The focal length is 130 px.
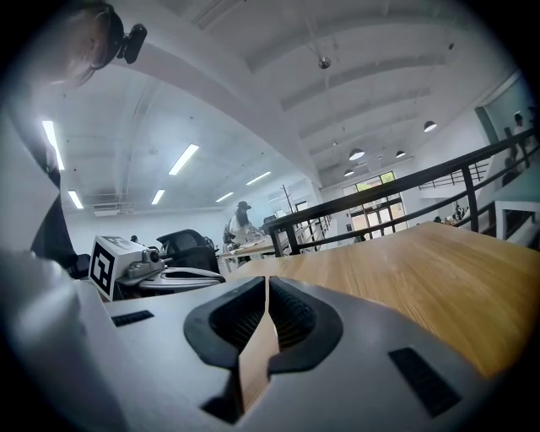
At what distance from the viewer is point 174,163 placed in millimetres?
3564

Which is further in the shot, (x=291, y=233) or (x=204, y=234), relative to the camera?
(x=204, y=234)

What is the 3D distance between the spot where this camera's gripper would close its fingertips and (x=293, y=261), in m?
0.669

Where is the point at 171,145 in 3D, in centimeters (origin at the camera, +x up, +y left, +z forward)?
(195.5, 271.3, 281.6)

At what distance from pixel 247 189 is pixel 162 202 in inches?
169.57

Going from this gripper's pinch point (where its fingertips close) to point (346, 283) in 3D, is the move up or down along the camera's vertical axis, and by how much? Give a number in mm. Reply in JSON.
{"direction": "down", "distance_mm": 166}

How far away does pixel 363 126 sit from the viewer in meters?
3.896

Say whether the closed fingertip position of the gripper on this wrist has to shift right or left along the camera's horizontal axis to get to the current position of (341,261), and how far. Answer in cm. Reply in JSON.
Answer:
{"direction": "right", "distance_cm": 33.2}

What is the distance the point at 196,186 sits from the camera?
18.616 ft

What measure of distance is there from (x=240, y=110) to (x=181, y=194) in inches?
236.14

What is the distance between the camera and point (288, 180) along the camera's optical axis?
588.6 cm

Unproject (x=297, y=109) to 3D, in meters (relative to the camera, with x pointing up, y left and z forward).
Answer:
(2.983, -0.824, 2.942)

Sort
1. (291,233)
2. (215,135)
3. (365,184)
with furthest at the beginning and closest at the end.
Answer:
(365,184) → (215,135) → (291,233)

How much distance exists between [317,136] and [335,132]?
0.777 meters

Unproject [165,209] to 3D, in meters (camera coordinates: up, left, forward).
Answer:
(0.258, 5.027, 5.277)

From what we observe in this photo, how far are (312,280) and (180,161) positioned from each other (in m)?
3.314

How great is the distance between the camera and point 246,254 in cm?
159.9

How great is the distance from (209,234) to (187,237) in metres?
6.715

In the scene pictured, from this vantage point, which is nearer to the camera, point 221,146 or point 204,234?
point 221,146

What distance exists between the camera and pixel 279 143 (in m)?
2.044

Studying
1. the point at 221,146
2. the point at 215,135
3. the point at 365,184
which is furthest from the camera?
the point at 365,184

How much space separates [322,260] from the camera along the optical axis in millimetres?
597

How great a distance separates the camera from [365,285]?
288 millimetres

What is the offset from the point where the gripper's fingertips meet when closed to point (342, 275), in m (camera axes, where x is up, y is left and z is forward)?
(-0.166, -0.274, 0.291)

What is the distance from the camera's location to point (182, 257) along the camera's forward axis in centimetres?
66.4

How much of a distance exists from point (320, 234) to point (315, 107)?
363.3 centimetres

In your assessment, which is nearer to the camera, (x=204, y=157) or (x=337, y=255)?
(x=337, y=255)
